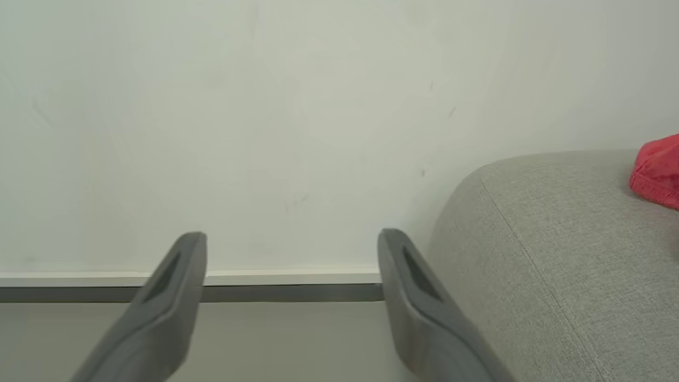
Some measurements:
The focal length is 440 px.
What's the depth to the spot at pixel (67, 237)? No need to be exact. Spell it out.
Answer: Sixty-nine centimetres
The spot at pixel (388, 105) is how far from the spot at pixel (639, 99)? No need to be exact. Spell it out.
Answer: Thirty-four centimetres
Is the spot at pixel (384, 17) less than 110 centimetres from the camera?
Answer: Yes
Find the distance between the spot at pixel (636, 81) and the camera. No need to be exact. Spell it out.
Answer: Sixty-one centimetres
